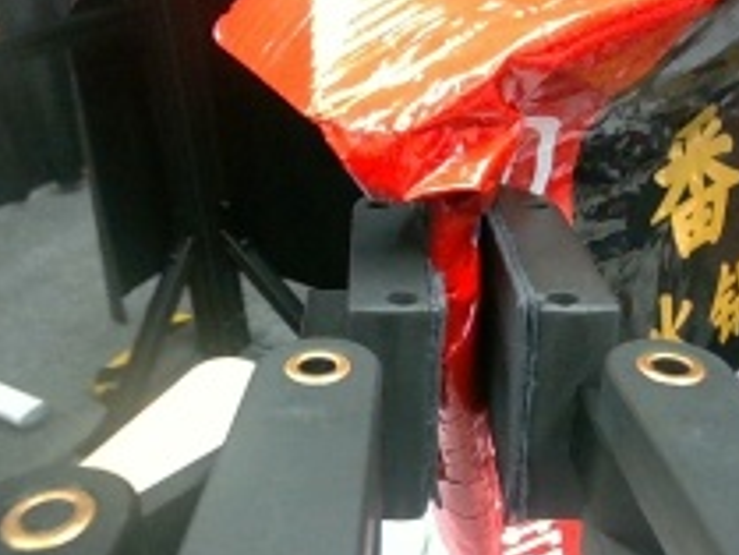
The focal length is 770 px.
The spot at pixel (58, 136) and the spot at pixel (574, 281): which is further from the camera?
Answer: That's the spot at pixel (58, 136).
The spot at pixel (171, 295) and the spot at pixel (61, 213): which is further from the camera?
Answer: That's the spot at pixel (61, 213).
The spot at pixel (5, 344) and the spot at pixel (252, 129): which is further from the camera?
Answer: That's the spot at pixel (5, 344).
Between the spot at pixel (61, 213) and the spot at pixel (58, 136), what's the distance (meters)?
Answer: Best guess: 0.28 m.
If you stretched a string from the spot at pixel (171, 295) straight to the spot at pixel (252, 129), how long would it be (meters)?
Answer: Around 0.38 m.
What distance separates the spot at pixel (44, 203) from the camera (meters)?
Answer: Estimated at 2.48 m.
